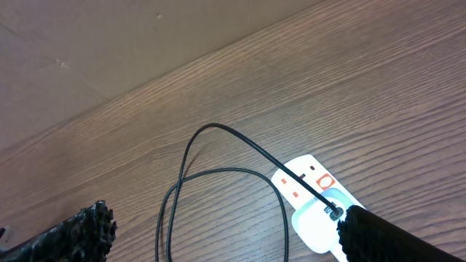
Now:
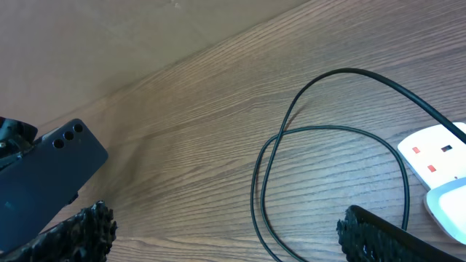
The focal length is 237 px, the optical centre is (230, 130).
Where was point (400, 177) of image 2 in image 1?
[278, 206]
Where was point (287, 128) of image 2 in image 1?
[185, 175]
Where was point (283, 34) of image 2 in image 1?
[176, 89]
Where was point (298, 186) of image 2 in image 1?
[200, 230]
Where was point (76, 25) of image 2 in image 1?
out of view
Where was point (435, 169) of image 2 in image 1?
[297, 195]
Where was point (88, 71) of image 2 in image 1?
out of view
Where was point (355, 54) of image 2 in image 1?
[235, 104]
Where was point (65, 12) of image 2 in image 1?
out of view
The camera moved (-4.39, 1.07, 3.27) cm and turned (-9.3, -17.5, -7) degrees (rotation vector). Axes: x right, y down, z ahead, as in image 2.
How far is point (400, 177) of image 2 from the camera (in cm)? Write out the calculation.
In image 1: (278, 206)
Lens distortion: small
Without the rotation = (278, 206) rotated by (9.3, 17.5, 7) degrees = (349, 181)
Disparity in x = 349 - 400 = -51 px
Pixels from centre = 349 - 230 = 119 px
Depth = (focal length * move right - pixels from centre * move ahead) / disparity = (237 * (-4.39) - 119 * 3.27) / (-51) = (-1040.43 - 389.13) / (-51) = -1429.56 / (-51) = 28.0 cm
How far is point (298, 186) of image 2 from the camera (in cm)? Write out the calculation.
In image 1: (200, 230)
Lens distortion: small
Without the rotation = (200, 230) rotated by (9.3, 17.5, 7) degrees = (263, 187)
Disparity in x = 263 - 298 = -35 px
Pixels from centre = 263 - 230 = 33 px
Depth = (focal length * move right - pixels from centre * move ahead) / disparity = (237 * (-4.39) - 33 * 3.27) / (-35) = (-1040.43 - 107.91) / (-35) = -1148.34 / (-35) = 32.8 cm
